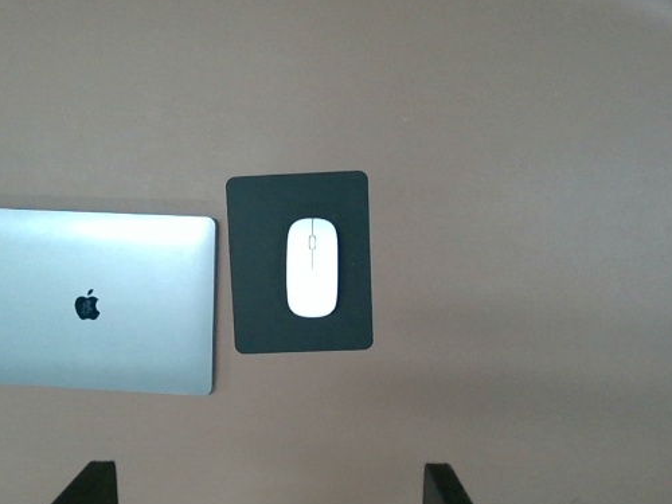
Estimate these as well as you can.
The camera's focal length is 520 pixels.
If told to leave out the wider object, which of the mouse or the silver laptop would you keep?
the mouse
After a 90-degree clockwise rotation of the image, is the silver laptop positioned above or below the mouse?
above
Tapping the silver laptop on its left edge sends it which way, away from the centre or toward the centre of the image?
toward the centre
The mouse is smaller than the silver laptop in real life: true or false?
true
